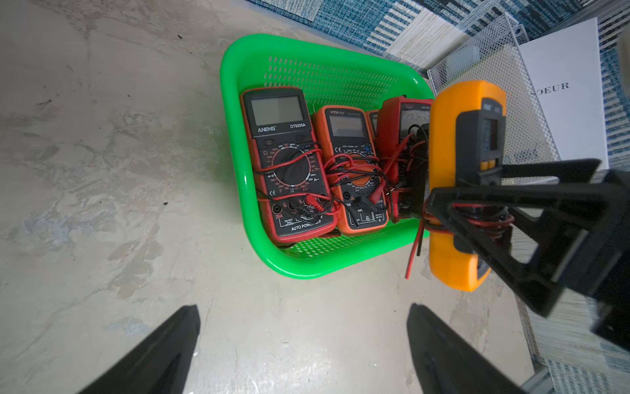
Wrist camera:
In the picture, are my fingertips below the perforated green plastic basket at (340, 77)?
Yes.

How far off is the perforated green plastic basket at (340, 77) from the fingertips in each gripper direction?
5.4 cm right, 8.1 cm up, 31.3 cm forward.

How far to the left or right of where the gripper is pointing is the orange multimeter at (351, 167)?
6.0 cm right.

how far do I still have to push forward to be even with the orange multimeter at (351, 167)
Around 20.5 cm.

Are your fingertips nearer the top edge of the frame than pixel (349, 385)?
Yes.

